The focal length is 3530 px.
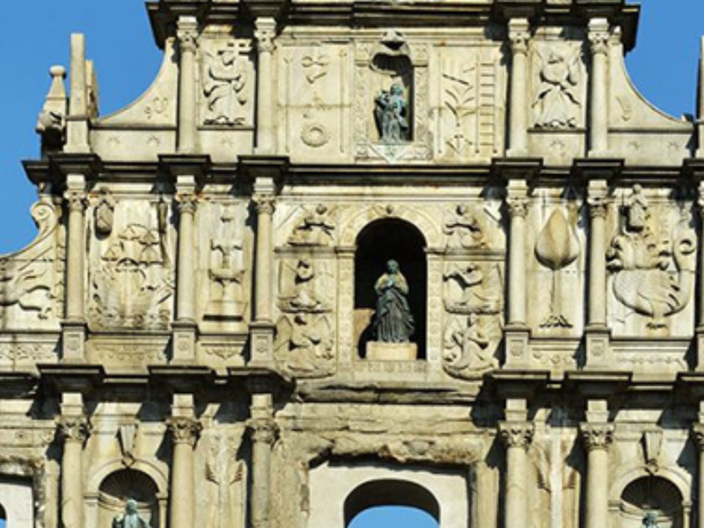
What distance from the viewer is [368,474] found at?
44.7 m

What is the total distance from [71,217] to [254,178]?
2406 millimetres

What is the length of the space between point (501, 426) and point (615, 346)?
1.82 metres

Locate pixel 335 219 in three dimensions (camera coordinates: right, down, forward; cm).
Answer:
(-22, -58, 4546)

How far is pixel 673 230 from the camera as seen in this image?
149ft

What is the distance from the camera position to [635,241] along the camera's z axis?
149ft

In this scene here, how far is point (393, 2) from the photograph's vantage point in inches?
1810

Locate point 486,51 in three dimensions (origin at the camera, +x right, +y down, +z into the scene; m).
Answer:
(1.75, -2.77, 45.94)

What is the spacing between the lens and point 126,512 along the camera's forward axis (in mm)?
44774

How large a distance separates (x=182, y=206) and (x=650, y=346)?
6263 mm

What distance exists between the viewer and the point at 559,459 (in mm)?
44561

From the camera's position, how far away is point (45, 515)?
147 feet

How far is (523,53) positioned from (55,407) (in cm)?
756

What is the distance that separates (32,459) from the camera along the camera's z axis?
44.9m

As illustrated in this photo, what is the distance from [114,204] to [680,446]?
26.0 feet

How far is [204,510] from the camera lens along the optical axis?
4448 centimetres

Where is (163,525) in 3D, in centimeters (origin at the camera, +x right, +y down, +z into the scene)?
(-238, 330, 4458)

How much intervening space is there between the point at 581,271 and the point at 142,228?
18.6 feet
